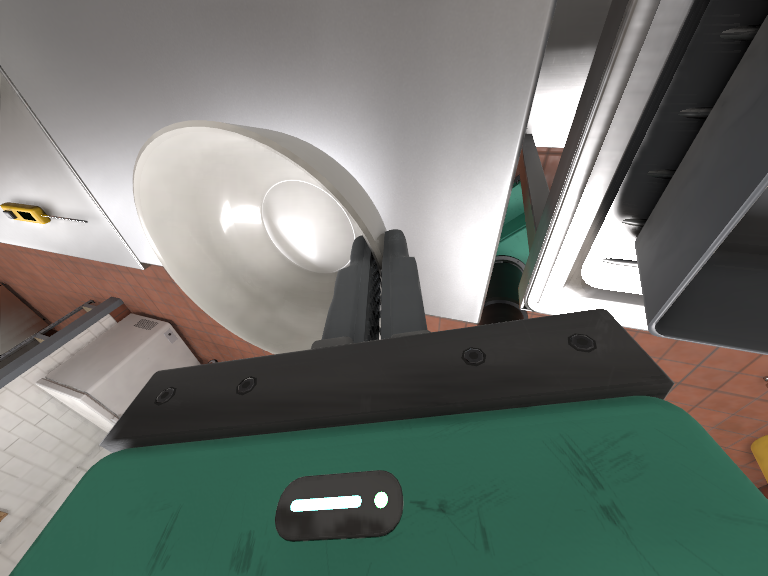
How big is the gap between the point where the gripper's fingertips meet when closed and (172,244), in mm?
130

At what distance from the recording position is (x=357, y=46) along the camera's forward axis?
0.232 metres

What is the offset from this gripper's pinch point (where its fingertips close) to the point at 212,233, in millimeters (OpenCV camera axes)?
(-114, -16, 42)

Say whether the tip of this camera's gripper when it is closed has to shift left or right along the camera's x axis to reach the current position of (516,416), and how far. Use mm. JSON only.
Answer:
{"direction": "right", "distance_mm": 23}

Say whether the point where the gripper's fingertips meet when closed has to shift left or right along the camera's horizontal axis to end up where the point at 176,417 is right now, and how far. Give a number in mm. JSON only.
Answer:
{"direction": "left", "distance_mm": 44}

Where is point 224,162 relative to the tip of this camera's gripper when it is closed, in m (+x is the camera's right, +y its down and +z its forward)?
(-0.088, -0.050, 0.010)

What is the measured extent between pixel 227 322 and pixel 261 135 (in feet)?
0.462

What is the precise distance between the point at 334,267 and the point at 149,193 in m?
0.109

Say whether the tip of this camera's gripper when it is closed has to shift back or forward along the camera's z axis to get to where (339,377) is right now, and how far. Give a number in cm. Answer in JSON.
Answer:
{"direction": "back", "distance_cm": 9.0}

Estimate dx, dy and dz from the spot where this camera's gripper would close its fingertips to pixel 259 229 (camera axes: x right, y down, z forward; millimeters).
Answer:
(-86, -21, 52)

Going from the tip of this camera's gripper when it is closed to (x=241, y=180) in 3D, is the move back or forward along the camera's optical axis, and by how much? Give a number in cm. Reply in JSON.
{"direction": "forward", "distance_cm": 2.3}

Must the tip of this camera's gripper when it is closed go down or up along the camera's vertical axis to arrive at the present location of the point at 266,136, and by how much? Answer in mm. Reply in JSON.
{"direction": "up", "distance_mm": 36}

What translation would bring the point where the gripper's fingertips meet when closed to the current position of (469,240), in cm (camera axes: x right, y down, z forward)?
(9.3, -3.0, 15.7)

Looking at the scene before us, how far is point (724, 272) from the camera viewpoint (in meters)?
0.251

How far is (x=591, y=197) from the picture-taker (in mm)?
267

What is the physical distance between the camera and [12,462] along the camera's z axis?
2277mm

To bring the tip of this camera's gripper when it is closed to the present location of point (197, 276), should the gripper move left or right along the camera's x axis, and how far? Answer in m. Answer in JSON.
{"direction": "left", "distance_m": 0.123}

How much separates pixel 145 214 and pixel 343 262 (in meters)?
0.112

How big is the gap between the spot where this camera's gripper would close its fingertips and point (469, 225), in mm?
178

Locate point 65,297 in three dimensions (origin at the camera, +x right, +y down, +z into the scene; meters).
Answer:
(-3.555, 0.106, 3.222)
